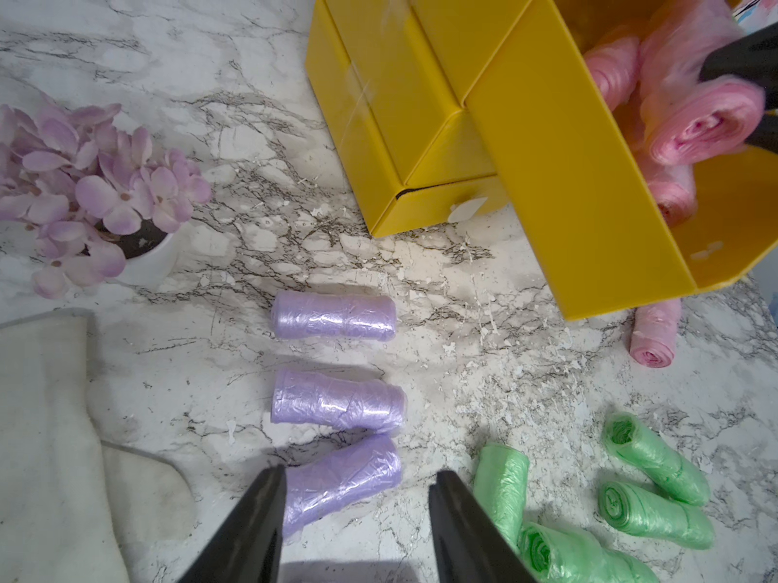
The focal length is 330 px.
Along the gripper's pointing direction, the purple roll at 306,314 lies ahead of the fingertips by 6.2 inches.
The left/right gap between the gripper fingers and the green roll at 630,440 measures 10.5 inches right.
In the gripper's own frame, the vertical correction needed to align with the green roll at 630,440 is 6.7 inches down.
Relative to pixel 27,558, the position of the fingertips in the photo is higher.
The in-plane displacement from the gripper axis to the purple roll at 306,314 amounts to 1.5 inches left and 1.5 inches down.
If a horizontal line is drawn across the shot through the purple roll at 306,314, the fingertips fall below it.
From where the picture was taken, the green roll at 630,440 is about 12.5 inches away.
